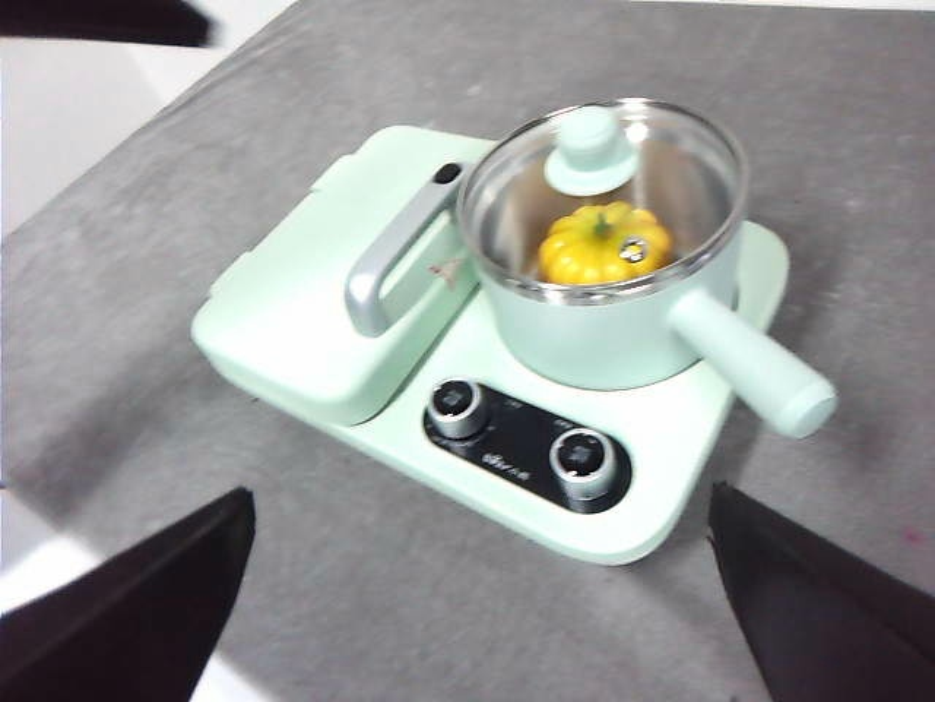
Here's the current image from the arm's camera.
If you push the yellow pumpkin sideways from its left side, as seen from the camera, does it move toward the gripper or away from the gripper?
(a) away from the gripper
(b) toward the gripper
(a)
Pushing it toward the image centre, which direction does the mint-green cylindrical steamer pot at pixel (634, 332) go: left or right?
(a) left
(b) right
(a)
